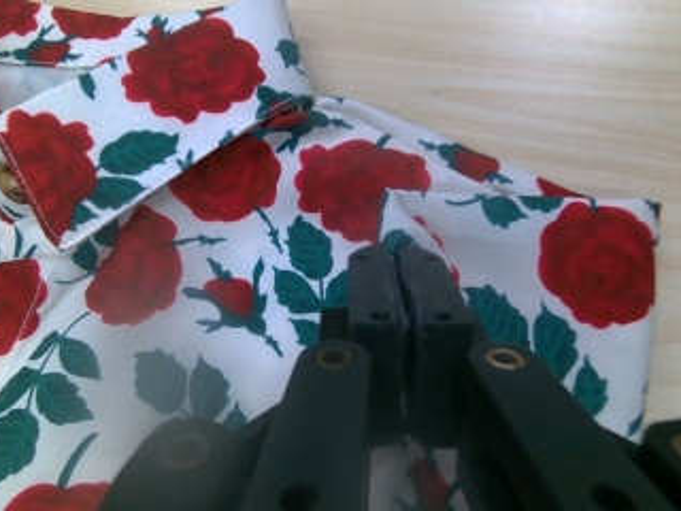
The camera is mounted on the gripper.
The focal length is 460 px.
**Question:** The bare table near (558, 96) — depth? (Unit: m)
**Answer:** approx. 0.156m

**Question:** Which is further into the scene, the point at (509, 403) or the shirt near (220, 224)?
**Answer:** the shirt near (220, 224)

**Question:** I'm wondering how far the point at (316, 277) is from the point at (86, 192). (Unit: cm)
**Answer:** approx. 6.9cm

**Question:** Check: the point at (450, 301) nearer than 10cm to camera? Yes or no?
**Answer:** yes

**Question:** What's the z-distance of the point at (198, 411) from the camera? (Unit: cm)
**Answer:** approx. 13.0cm

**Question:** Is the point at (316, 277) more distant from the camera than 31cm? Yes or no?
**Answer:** no

